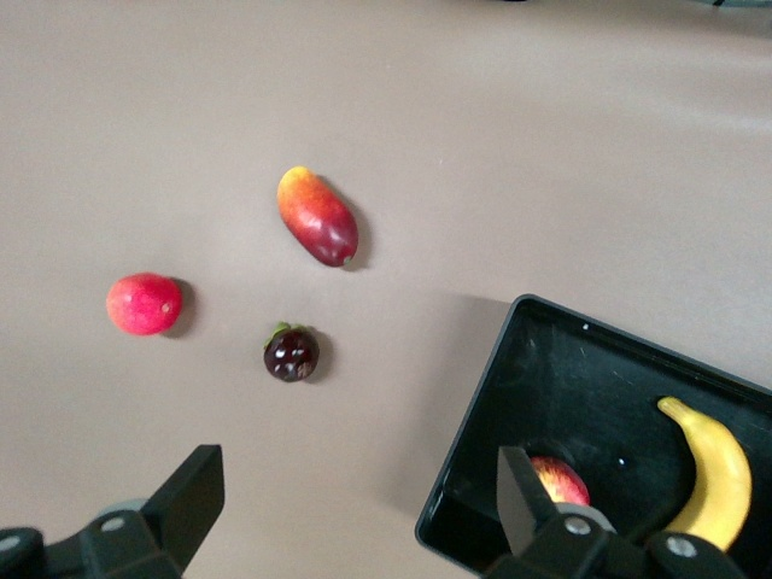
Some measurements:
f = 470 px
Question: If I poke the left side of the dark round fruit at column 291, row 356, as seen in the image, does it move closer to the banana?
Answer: yes

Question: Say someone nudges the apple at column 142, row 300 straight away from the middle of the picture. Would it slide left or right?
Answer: left

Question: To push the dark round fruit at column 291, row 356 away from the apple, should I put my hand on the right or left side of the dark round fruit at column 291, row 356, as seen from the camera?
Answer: left

